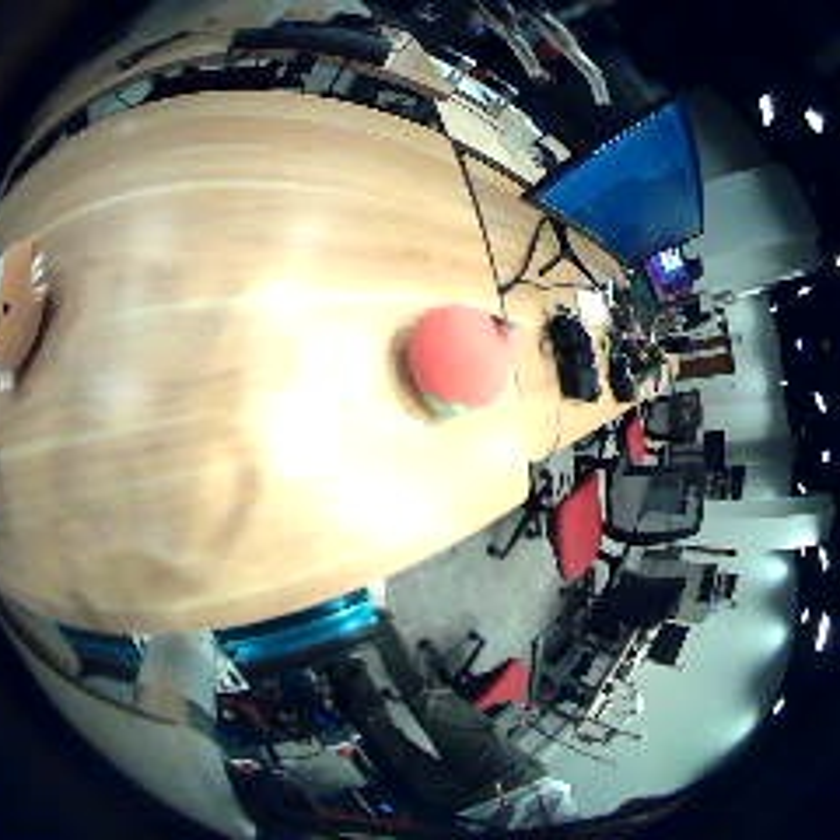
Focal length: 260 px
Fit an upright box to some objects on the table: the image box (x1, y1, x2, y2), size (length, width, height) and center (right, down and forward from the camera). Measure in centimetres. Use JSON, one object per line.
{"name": "red ball", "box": [406, 304, 514, 413], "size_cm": [9.9, 9.4, 9.5], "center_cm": [3.0, -6.1, 27.8]}

